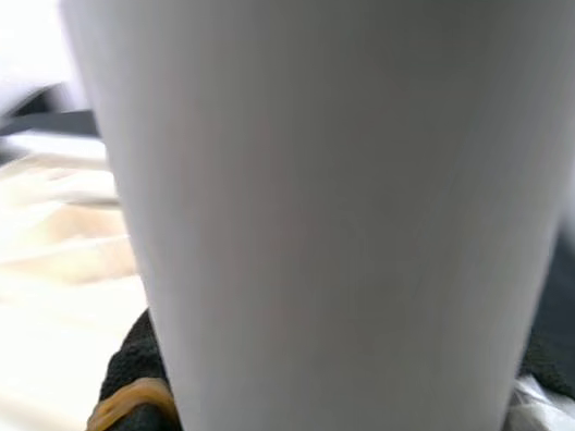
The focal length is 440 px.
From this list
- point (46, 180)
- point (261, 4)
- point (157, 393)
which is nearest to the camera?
point (261, 4)

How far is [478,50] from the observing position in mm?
44

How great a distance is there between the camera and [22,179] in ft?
1.317

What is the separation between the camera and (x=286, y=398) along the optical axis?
0.061 m

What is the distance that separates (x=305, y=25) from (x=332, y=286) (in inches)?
1.12

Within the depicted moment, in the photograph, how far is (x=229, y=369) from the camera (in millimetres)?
61

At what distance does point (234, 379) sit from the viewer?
0.061 meters

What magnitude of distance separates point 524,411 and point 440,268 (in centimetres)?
3.1

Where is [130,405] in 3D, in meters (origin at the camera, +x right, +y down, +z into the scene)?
(-0.024, 0.029, 0.066)

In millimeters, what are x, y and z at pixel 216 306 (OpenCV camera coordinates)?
(-9, 12, 56)

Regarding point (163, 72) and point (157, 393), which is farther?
point (157, 393)

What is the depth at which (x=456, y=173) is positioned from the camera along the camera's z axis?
0.157ft

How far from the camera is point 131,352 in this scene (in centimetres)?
7.0

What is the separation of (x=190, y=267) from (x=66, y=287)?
248mm

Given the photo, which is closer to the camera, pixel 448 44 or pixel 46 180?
pixel 448 44

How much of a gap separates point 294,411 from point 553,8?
0.057 m

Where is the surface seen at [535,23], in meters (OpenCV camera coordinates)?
(0.024, -0.019, 0.045)

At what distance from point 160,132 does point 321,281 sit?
0.025m

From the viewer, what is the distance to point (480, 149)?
4.8 centimetres

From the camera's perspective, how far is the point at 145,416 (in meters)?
0.065

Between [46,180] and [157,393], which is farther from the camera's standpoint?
[46,180]

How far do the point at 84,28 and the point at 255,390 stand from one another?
5.0 centimetres

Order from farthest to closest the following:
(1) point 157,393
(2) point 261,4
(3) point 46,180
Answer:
(3) point 46,180
(1) point 157,393
(2) point 261,4
